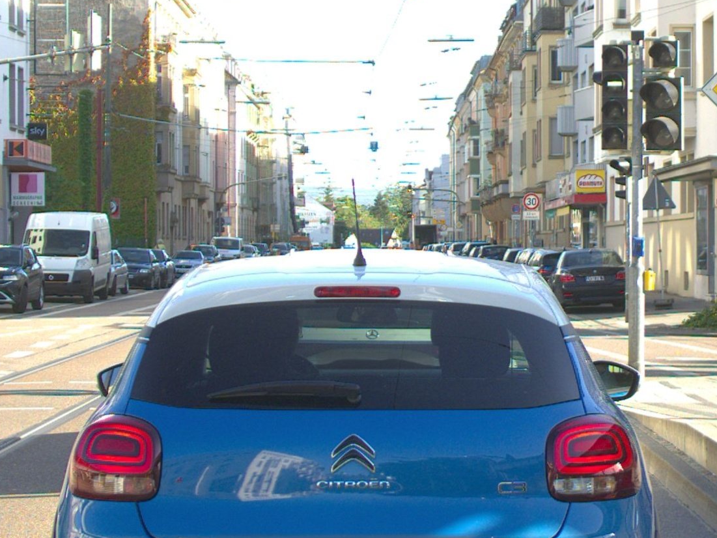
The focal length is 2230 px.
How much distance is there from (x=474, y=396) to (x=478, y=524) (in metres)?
0.35

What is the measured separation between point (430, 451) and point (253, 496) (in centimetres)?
48

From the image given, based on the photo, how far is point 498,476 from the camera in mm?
5856

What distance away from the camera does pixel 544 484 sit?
19.3 ft

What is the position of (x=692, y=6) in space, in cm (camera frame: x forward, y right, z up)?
(5639, 848, 662)

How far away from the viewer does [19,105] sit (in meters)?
70.5

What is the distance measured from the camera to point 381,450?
587cm

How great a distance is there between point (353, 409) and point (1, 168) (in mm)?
55328

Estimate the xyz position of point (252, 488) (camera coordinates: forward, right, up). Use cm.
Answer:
(587, -28, -57)

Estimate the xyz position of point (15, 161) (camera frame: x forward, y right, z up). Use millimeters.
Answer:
(59955, -9149, 2861)

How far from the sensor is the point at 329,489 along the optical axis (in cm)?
576

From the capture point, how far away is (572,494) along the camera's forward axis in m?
5.86

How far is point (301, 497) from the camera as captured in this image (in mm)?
5838

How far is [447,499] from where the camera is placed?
5.84 m

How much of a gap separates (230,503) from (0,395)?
56.4 ft

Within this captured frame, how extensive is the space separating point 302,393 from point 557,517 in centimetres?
74

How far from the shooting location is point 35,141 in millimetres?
71211
